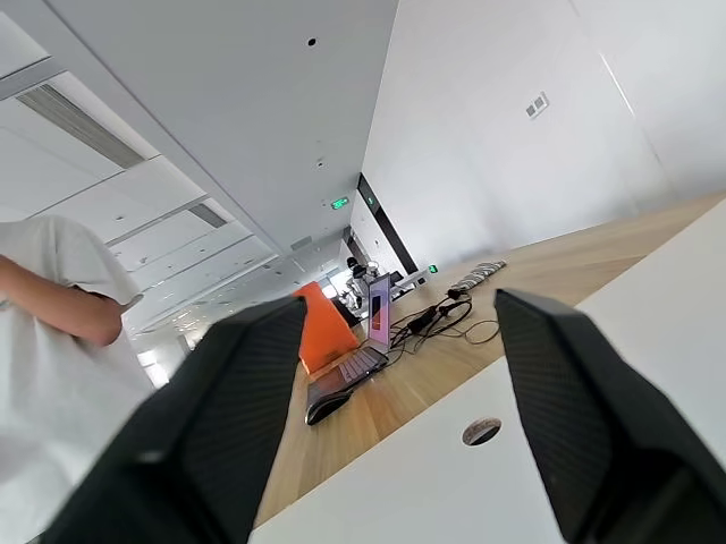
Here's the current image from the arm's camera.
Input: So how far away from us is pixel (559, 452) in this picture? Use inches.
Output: 2.7in.
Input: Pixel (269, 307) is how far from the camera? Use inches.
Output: 3.2in.
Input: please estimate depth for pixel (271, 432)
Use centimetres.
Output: 7.7cm.
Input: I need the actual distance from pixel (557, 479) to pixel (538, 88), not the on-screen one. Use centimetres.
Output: 155.8cm.
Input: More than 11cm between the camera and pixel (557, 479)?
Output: No.
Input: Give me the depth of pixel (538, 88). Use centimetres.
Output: 128.4cm.
